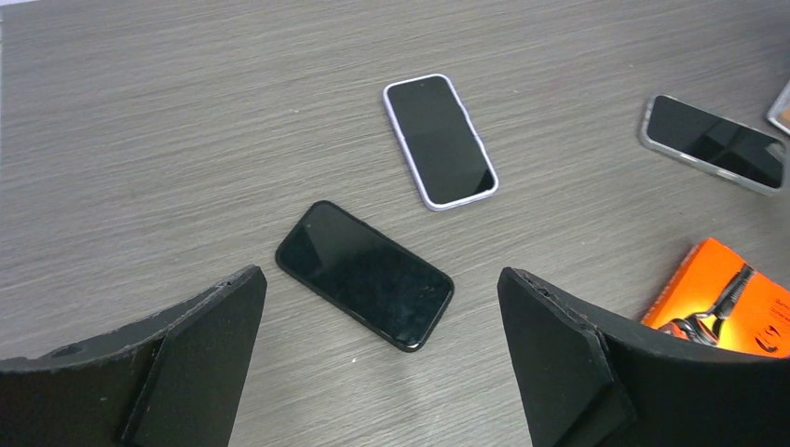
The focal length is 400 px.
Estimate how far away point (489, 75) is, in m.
0.457
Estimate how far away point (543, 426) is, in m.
0.109
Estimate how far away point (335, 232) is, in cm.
36.5
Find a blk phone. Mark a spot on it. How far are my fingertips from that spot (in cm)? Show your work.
Where the fingertips would meet: pixel (386, 274), depth ≈ 14.9 cm
Blk phone: pixel (338, 256), depth ≈ 35.6 cm
Forward = object depth − fingertip depth = 35.6 − 14.9 = 20.7 cm
Right of the fingertips ≈ -4.6 cm
Down from the fingertips ≈ 1.0 cm
Distance = √(forward² + right² + down²) = √(20.7² + (-4.6)² + 1.0²) = 21.2 cm
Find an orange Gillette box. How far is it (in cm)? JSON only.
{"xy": [719, 307], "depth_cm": 34.8}
